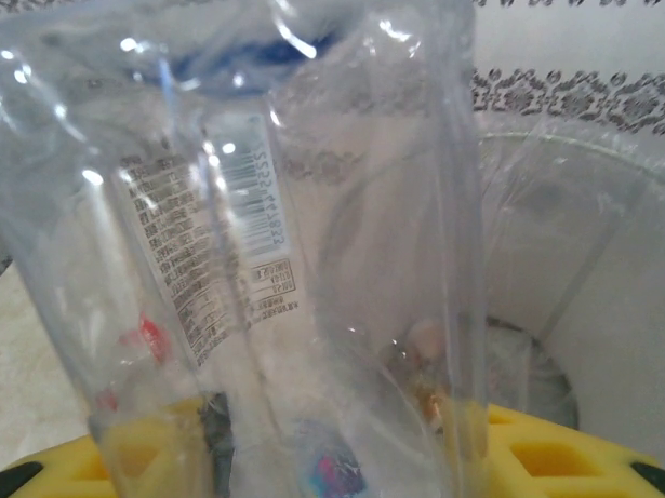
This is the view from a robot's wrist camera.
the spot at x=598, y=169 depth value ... 0.316 m
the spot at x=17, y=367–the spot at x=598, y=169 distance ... 0.739 m
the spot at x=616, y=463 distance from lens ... 0.062 m
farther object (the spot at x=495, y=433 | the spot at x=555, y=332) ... the spot at x=555, y=332
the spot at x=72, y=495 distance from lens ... 0.058 m
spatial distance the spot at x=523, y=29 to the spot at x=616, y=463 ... 0.458 m
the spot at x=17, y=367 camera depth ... 0.595 m
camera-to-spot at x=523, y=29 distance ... 0.417 m
